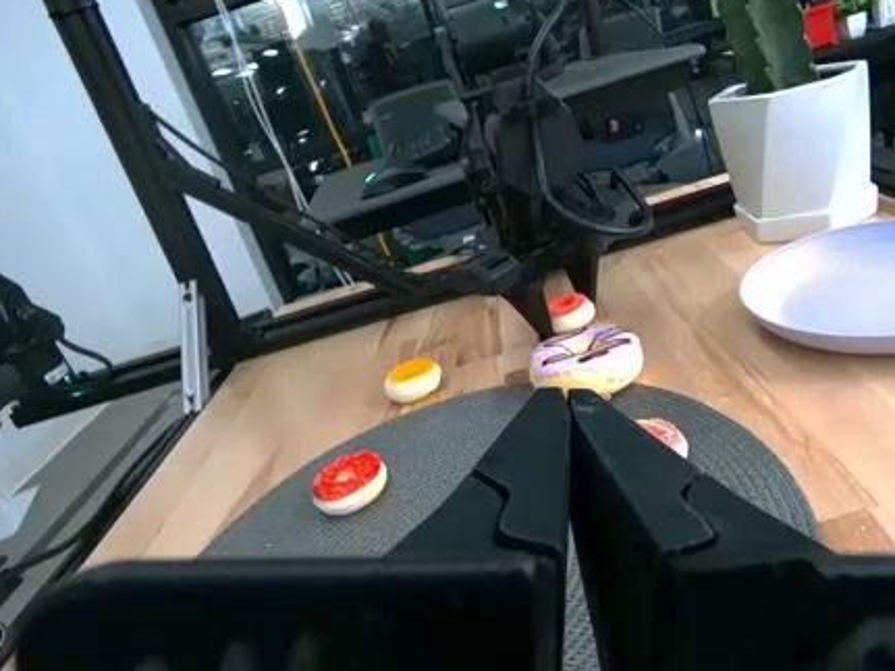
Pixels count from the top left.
In which lateral direction, left or right, does the donut @ (590, 360) sit relative to the gripper?
=> Right.
What's the approach distance from the fingertips to the donut @ (590, 360) (inches)?
=> 13.0in.
